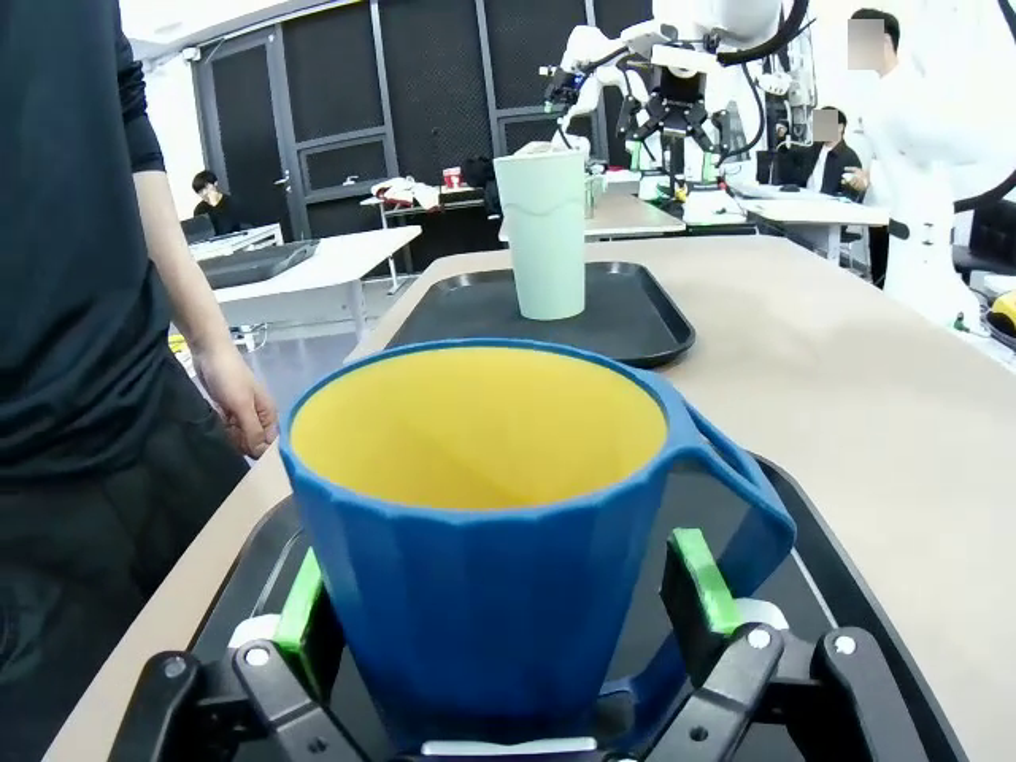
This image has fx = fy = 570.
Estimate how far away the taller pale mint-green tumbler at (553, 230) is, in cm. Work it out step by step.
Physical size ≈ 7.2 cm
Opposite edges: (507, 233), (583, 229)
Size in pixels = √((583 − 507)² + (233 − 229)²) = 76 px
Depth = focal length × physical size / size in pixels = 570 × 7.2 / 76 = 54.0 cm
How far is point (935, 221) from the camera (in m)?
0.662
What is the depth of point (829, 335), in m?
0.454
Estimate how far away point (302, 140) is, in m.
4.459
